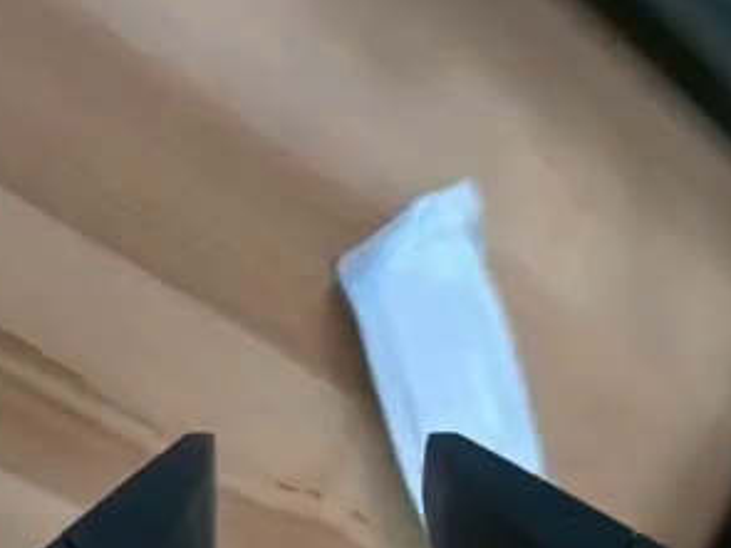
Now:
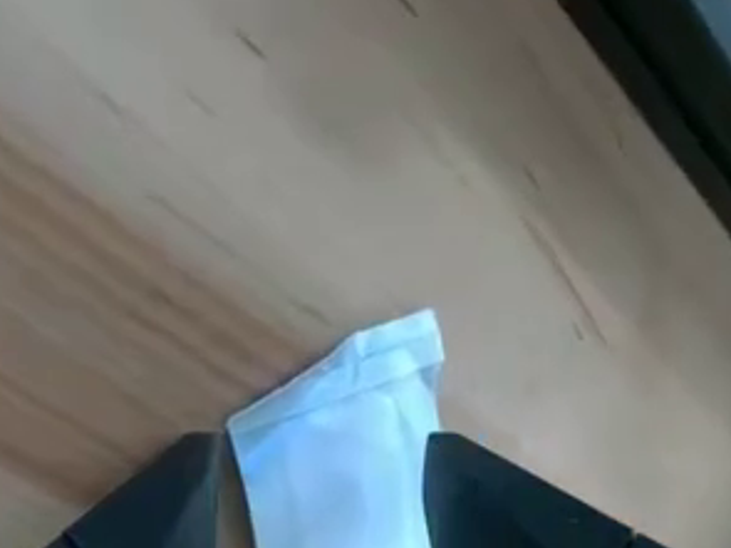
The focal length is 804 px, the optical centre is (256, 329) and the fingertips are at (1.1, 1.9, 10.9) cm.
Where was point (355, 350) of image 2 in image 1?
[419, 212]
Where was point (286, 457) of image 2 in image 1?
[379, 290]
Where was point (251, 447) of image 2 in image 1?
[355, 281]
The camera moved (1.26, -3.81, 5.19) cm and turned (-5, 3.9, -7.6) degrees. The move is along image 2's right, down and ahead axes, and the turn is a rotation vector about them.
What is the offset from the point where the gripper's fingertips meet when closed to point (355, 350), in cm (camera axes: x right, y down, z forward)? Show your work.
Match in image 1: (419, 212)
Lens distortion: small
Corrected for the turn = (419, 212) rotated by (5, -3.9, 7.6) degrees = (384, 161)
Shift in y = 161 - 350 = -189 px
Pixels from centre = 161 - 329 = -168 px
Depth = (focal length × move down - pixels from centre × move ahead) / shift = (804 × (-3.81) - (-168) × 5.19) / (-189) = (-3063.24 - (-871.92)) / (-189) = -2191.32 / (-189) = 11.6 cm
Right of the camera = (x - centre x) × depth / focal length = (355 - 256) × 11.6 / 804 = 1.4 cm
Down from the camera = (y - centre y) × depth / focal length = (350 - 329) × 11.6 / 804 = 0.3 cm
From the fingertips = (right, down, depth) - fingertips = (1.4, 0.3, 11.6) - (1.1, 1.9, 10.9) = (0.3, -1.6, 0.7) cm
If I closed now, would that point be between the fingertips? maybe
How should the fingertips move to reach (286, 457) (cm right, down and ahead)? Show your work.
Match in image 1: (379, 290)
Lens distortion: small
Corrected for the turn = (379, 290) rotated by (5, -3.9, 7.6) degrees = (333, 233)
Shift in y = 233 - 457 = -224 px
Pixels from centre = 233 - 329 = -96 px
Depth = (focal length × move down - pixels from centre × move ahead) / shift = (804 × (-3.81) - (-96) × 5.19) / (-224) = (-3063.24 - (-498.24)) / (-224) = -2565 / (-224) = 11.5 cm
Right of the camera = (x - centre x) × depth / focal length = (286 - 256) × 11.5 / 804 = 0.4 cm
Down from the camera = (y - centre y) × depth / focal length = (457 - 329) × 11.5 / 804 = 1.8 cm
From the fingertips = (right, down, depth) - fingertips = (0.4, 1.8, 11.5) - (1.1, 1.9, 10.9) = (-0.7, -0.1, 0.6) cm
If I closed now, would that point be between the fingertips? yes
